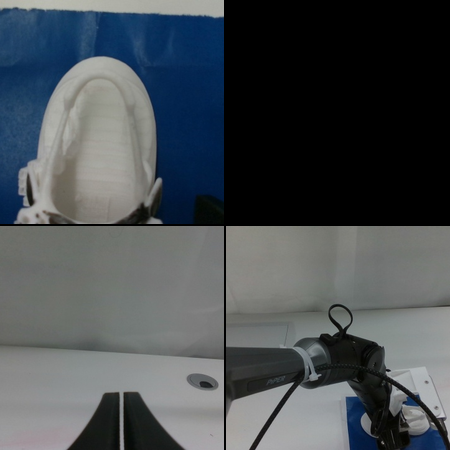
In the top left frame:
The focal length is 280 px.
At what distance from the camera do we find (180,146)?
0.11 m

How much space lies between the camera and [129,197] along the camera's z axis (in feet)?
0.35

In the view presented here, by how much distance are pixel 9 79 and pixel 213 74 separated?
0.257 ft

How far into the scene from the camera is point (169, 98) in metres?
0.11

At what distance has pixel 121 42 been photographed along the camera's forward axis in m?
0.11

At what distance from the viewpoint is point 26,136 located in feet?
0.36

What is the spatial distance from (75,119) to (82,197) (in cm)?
3.0

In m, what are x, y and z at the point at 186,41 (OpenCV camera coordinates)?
(0.028, -0.027, 0.109)

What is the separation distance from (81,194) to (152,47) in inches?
2.46

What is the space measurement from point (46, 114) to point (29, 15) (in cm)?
3.8

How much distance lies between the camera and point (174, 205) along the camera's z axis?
0.11 metres

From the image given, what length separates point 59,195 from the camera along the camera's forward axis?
0.11 meters

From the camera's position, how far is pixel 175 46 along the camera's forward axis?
0.11 meters

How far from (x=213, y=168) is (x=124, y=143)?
3.7cm

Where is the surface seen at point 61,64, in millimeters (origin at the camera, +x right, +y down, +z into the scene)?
(-20, -18, 110)

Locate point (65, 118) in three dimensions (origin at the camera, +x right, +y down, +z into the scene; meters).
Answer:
(-0.017, 0.002, 0.104)

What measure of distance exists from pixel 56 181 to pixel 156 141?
0.04 m

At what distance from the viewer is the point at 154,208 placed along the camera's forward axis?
10.6cm
